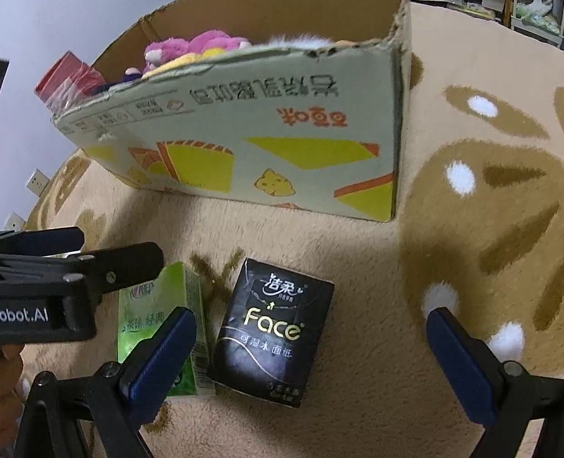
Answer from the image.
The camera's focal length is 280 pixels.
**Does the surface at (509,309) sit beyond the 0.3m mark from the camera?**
no

